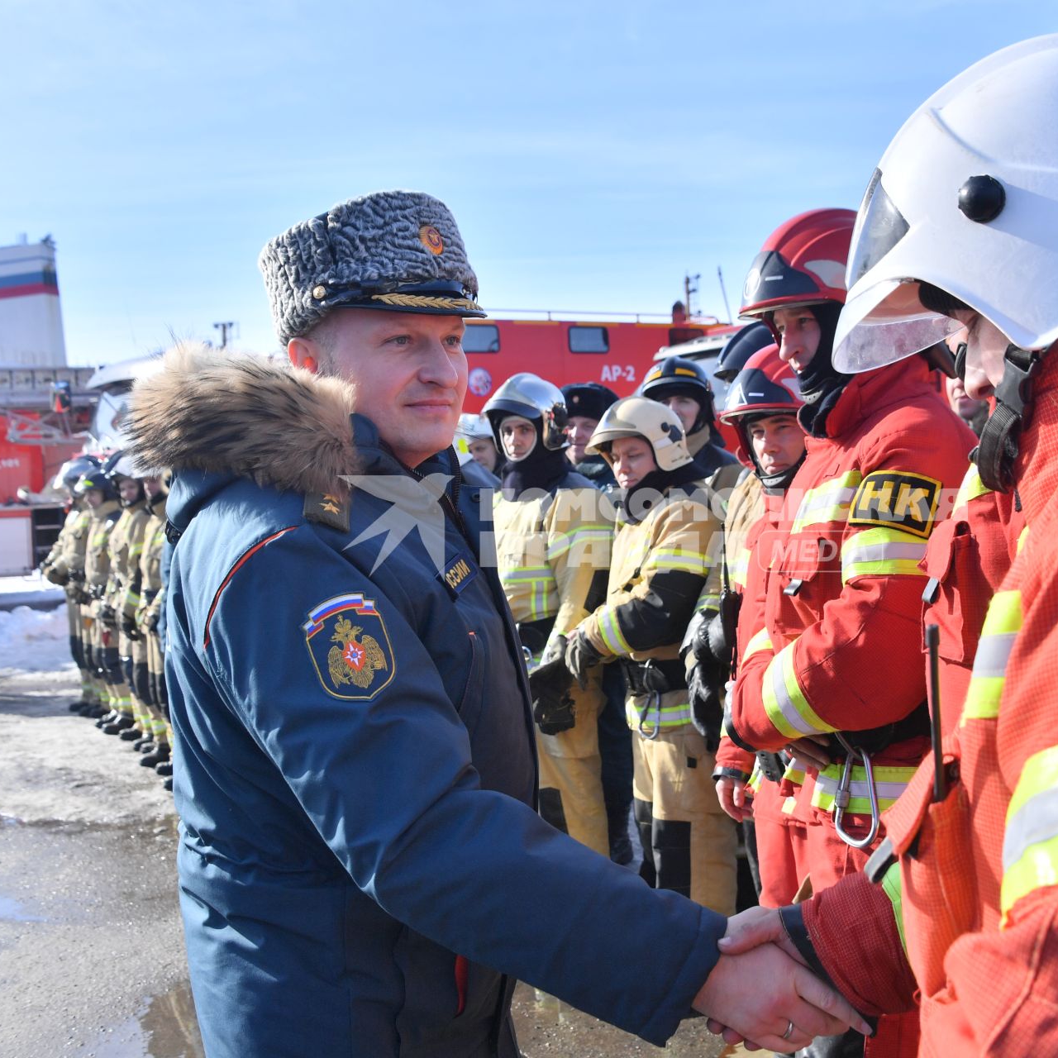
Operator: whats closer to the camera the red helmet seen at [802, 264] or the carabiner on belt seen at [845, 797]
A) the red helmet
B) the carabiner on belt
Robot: B)
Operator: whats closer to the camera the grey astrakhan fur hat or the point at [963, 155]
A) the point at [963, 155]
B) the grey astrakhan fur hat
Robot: A)
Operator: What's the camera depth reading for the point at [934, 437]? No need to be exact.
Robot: 7 feet
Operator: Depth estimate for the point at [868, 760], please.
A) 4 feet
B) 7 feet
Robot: B)
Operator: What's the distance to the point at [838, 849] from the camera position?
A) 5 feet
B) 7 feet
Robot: B)
